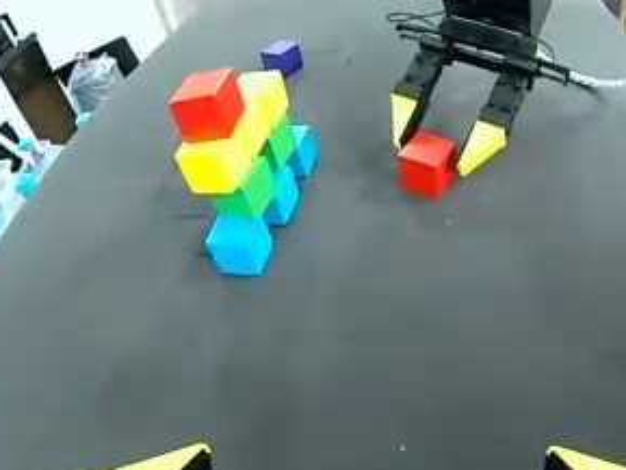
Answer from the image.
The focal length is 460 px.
Q1. If you packed items into a bag while scanning the picture left to right, would the blue cube located at (237, 243) go in after the red cube located at (425, 159)? Format: JSON
A1. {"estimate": "no"}

Q2. Suppose the picture is rotated 270 degrees counterclockwise. Is the red cube located at (425, 159) then in the top or bottom half? Format: JSON
A2. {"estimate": "bottom"}

Q3. If your eyes travel up the frame, which of the blue cube located at (237, 243) or the red cube located at (425, 159) is the final one they meet? Format: JSON
A3. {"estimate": "the red cube"}

Q4. If the camera faces along -z, as in OpenGL, which would have the smaller z coordinate, the green cube located at (252, 196) or the purple cube located at (284, 55)? Format: JSON
A4. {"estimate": "the purple cube"}

